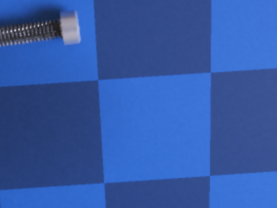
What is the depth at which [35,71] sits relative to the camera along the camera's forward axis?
0.136 metres

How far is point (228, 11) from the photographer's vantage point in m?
0.138

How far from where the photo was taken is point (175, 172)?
0.151m

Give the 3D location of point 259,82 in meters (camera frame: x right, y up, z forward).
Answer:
(0.036, 0.007, 0.146)

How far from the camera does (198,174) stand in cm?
15.2

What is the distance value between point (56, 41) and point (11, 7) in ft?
0.052

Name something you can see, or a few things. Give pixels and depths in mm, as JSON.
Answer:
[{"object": "bolt", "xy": [15, 34], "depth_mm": 125}]

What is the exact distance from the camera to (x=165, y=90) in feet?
0.468

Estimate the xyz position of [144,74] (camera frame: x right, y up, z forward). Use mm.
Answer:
(2, 9, 140)

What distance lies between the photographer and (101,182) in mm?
148

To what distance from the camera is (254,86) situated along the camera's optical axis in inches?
5.74

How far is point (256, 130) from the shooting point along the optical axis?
0.150m
